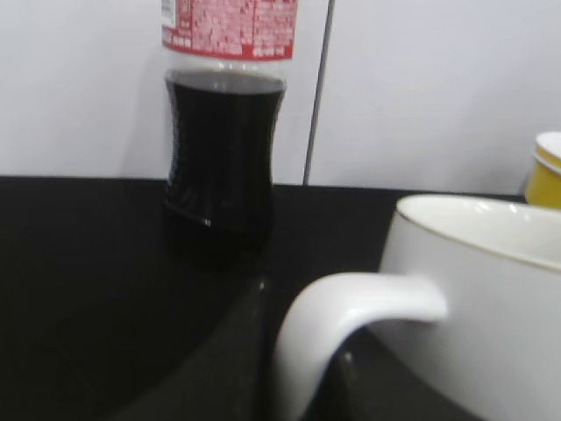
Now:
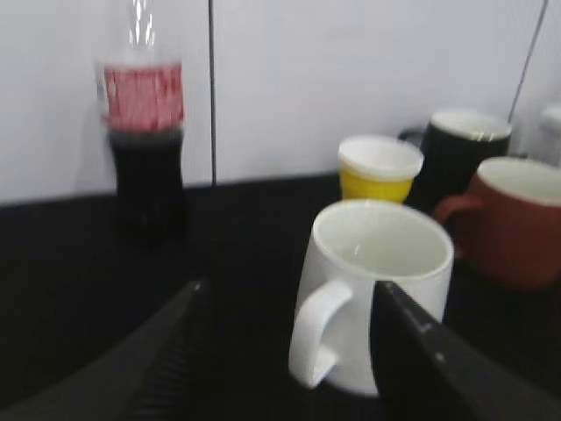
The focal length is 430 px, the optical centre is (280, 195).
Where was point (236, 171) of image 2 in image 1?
hidden
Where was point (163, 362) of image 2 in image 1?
on the gripper
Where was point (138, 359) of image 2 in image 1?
on the gripper
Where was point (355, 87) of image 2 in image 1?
[455, 169]
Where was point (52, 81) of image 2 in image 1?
[54, 100]
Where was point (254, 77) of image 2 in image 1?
[325, 136]
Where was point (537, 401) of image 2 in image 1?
on the gripper
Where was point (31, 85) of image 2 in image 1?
[25, 102]
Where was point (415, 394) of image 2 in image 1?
on the gripper
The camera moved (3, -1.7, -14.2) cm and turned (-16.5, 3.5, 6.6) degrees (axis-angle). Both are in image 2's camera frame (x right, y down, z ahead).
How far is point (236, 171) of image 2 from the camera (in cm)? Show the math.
Match in image 1: hidden, so can't triangulate
Depth ≈ 49.7 cm
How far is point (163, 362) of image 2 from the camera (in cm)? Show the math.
Match in image 1: it moves with the camera, so can't triangulate
Depth ≈ 8.0 cm
